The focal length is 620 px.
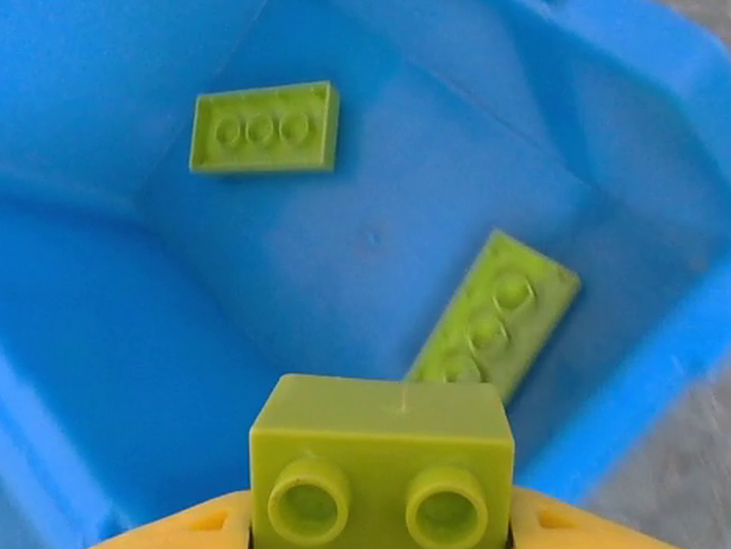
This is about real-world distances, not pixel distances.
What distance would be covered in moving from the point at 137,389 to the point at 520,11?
0.458ft

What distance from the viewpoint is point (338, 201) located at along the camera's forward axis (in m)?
0.244

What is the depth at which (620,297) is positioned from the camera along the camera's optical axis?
0.195 metres

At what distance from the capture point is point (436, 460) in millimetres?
73

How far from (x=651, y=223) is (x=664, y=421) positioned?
6.3cm

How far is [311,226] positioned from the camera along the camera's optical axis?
0.248m

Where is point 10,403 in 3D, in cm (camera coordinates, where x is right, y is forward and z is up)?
(-8.6, 15.0, -3.1)

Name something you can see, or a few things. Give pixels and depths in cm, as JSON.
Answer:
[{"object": "lime green four-stud lego", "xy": [383, 524], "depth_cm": 7.4}]

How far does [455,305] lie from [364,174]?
0.067 m

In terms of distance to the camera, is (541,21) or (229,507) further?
(541,21)

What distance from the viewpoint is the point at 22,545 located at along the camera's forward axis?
28.6 cm

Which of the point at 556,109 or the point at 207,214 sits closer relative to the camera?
the point at 556,109

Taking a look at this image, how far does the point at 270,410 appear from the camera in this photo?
8.0 centimetres

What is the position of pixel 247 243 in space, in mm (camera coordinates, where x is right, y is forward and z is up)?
(-50, 260, 13)

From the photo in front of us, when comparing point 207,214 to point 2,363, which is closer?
point 2,363

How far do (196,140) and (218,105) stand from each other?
0.056 feet

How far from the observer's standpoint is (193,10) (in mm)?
244

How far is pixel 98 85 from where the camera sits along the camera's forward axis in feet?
0.781
